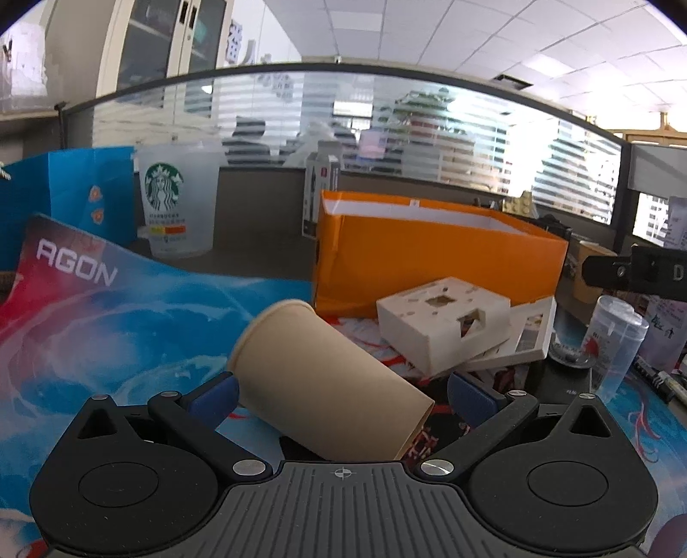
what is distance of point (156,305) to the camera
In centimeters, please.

approximately 30 centimeters

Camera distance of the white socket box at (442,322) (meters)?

approximately 0.22 meters

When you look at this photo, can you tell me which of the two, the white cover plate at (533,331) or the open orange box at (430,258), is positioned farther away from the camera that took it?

the open orange box

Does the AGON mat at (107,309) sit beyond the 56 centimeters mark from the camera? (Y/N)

N

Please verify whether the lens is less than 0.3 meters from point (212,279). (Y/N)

N

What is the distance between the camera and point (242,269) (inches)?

approximately 17 inches

